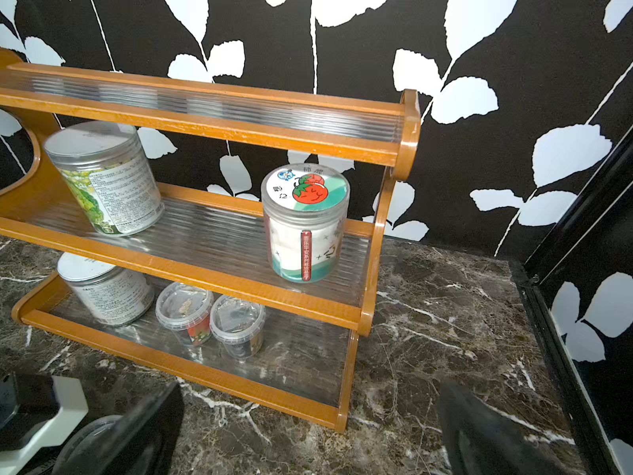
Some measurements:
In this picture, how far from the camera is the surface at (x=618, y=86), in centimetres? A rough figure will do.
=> 38
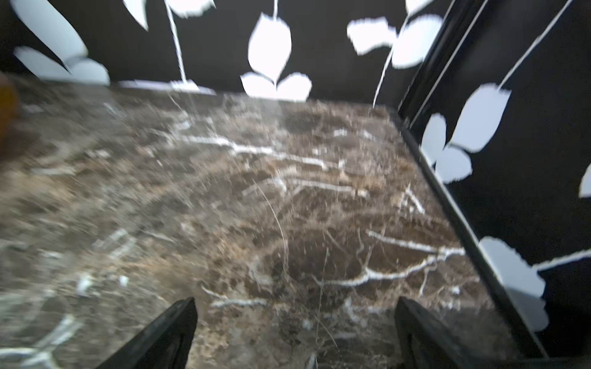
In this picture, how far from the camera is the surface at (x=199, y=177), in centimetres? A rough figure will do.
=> 26
